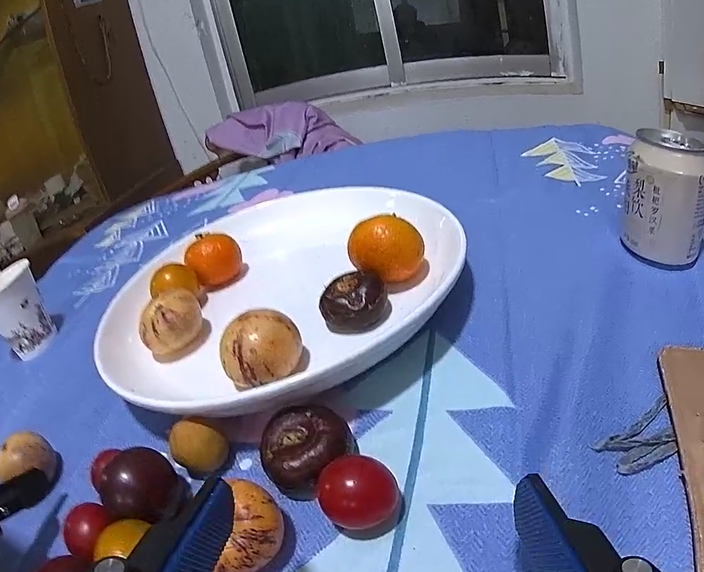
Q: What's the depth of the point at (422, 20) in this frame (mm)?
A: It's roughly 1244 millimeters from the lens.
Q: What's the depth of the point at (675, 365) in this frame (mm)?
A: It's roughly 173 millimeters from the lens.
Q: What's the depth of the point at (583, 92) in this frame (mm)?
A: It's roughly 1149 millimeters from the lens.
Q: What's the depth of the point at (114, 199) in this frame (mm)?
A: It's roughly 1151 millimeters from the lens.
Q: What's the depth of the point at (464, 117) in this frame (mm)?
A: It's roughly 1288 millimeters from the lens.
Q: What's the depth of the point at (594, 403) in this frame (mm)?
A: It's roughly 176 millimeters from the lens.
